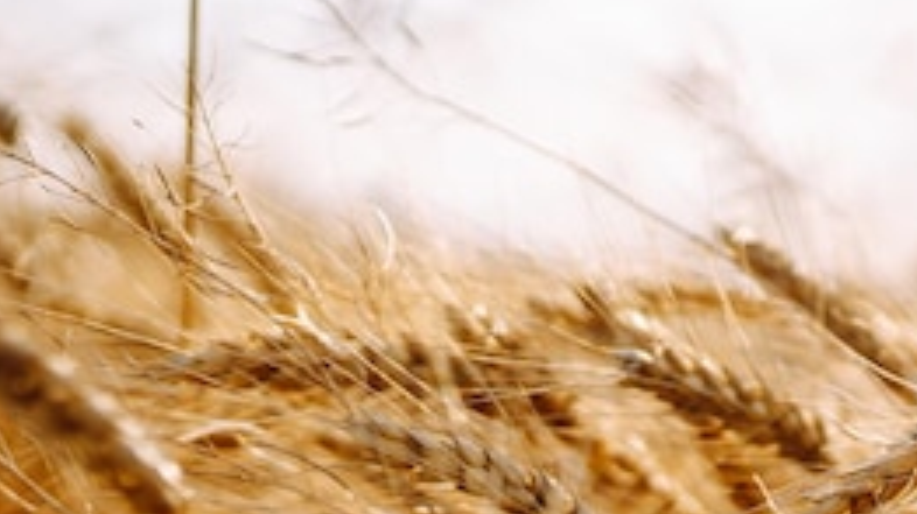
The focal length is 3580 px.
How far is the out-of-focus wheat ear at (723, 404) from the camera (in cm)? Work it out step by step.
Edge pixels: (613, 350), (834, 454)
Physical span ≈ 6.6 cm
Span in the image = √((834 − 613)² + (454 − 350)²) = 244 px
Distance = focal length × physical span ÷ span in the image = 3580 × 6.6 ÷ 244 = 96.8 cm
